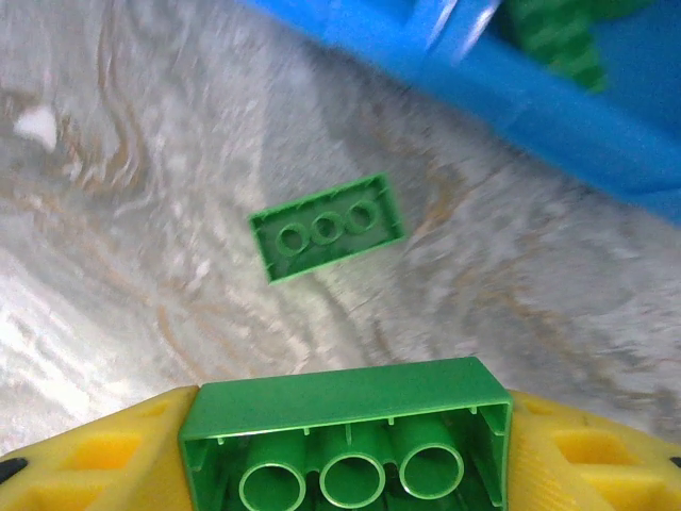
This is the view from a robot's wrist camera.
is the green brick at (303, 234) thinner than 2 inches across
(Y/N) Y
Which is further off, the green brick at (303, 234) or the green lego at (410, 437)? The green brick, I'd say.
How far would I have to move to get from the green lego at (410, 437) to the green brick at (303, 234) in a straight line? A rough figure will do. Estimated: 11 centimeters.
